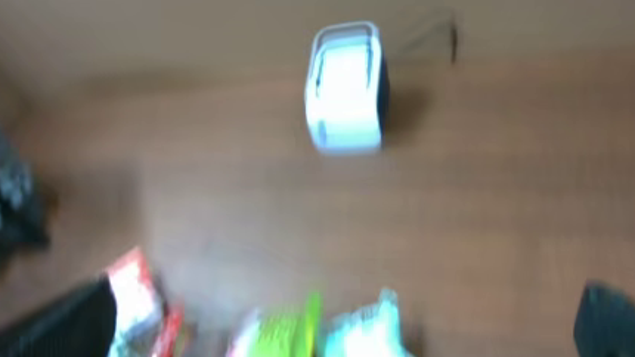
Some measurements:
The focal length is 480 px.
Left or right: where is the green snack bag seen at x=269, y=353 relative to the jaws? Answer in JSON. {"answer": "left"}
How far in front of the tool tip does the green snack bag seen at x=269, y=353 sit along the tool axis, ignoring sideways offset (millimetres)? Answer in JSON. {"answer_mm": 188}
